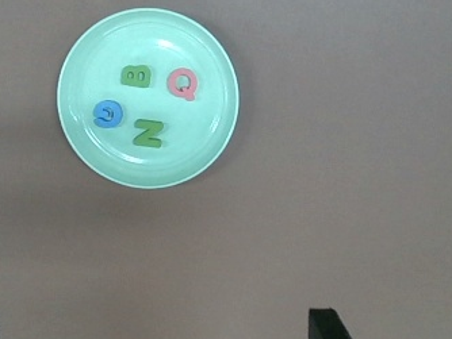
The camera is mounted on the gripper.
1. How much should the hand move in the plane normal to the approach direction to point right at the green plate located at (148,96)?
Shift 30 mm to the left and 46 mm up.
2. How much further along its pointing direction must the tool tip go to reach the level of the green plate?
437 mm along the approach axis.
